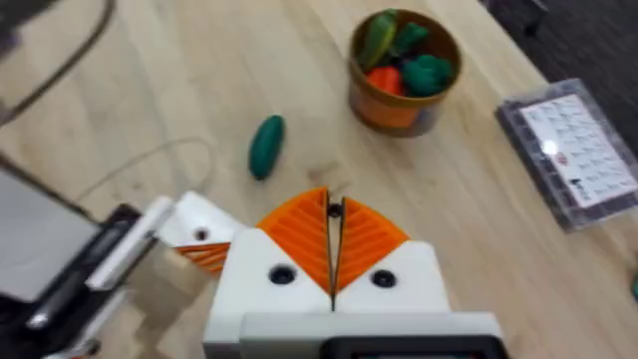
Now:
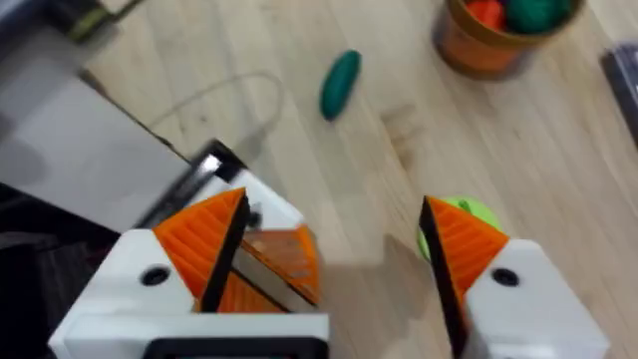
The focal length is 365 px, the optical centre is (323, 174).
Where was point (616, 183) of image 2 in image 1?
[521, 221]
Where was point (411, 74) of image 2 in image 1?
[333, 134]
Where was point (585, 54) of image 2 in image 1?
[481, 109]
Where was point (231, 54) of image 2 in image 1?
[164, 123]
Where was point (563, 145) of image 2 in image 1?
[472, 189]
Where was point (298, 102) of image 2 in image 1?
[229, 164]
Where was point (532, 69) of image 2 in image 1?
[439, 124]
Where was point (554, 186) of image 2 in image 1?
[469, 228]
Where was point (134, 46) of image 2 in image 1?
[66, 120]
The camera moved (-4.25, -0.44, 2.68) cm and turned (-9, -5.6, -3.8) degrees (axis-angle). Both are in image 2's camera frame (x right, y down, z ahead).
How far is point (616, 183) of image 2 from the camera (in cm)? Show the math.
Same point in image 1: (521, 221)
Lens distortion: small
With the camera's turn undone = (521, 221) rotated by (9, 5.6, 3.8) degrees = (565, 179)
Shift in x = 565 − 616 = -51 px
Pixels from centre = 565 − 323 = 242 px
Depth = (focal length × move right − pixels from centre × move ahead) / shift = (365 × (-4.25) − 242 × 2.68) / (-51) = (-1551.25 − 648.56) / (-51) = -2199.81 / (-51) = 43.1 cm
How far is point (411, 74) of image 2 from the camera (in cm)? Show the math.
Same point in image 1: (333, 134)
Lens distortion: small
With the camera's turn undone = (333, 134) rotated by (9, 5.6, 3.8) degrees = (375, 76)
Shift in x = 375 − 411 = -36 px
Pixels from centre = 375 − 323 = 52 px
Depth = (focal length × move right − pixels from centre × move ahead) / shift = (365 × (-4.25) − 52 × 2.68) / (-36) = (-1551.25 − 139.36) / (-36) = -1690.61 / (-36) = 47.0 cm
